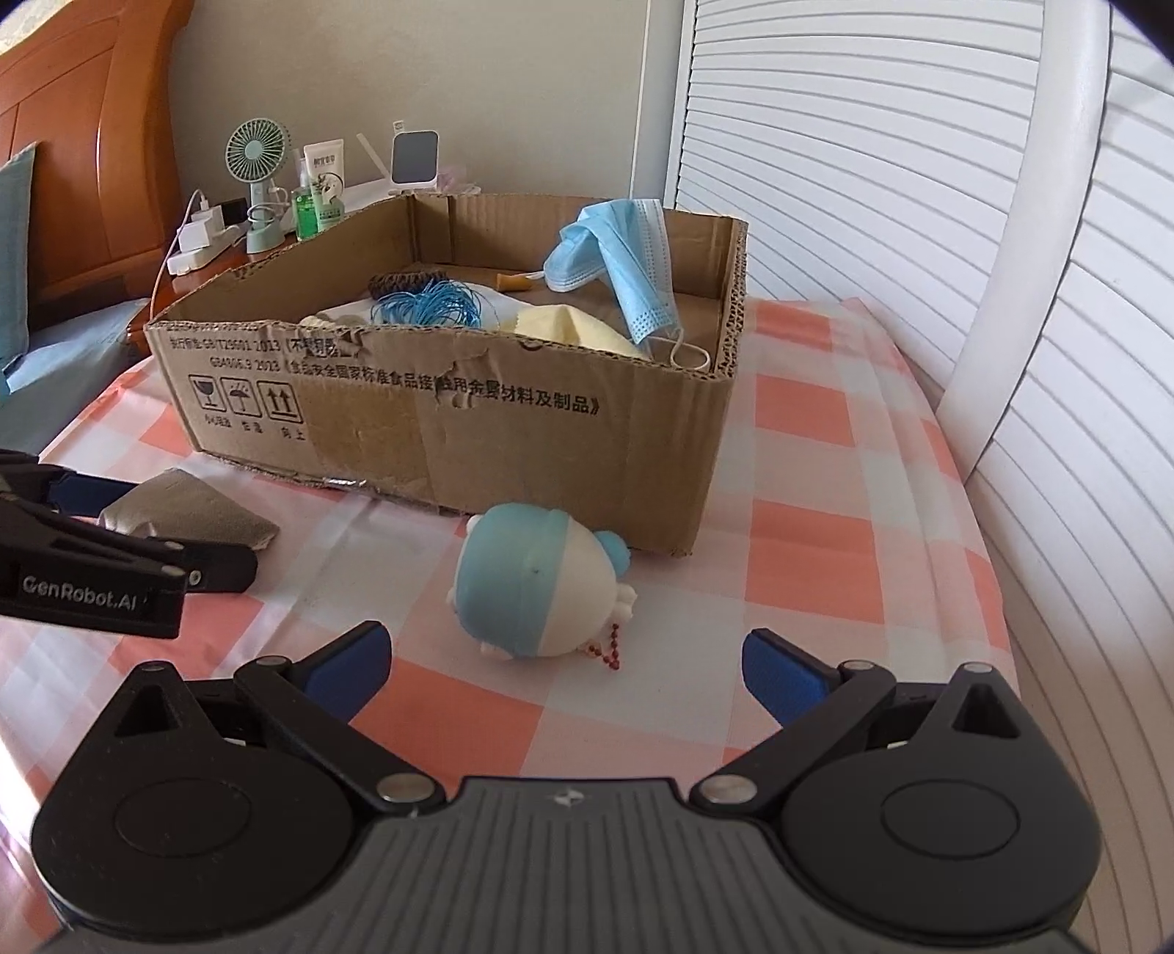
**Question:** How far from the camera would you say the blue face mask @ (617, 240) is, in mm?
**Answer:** 252 millimeters

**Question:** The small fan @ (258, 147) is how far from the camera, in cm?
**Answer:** 57.6 centimeters

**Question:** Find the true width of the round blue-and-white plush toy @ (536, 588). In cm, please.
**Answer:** 5.6 centimeters

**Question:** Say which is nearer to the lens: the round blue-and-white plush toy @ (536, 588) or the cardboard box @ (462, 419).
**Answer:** the round blue-and-white plush toy

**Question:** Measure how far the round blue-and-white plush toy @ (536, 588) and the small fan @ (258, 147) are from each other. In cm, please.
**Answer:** 82.1 centimeters

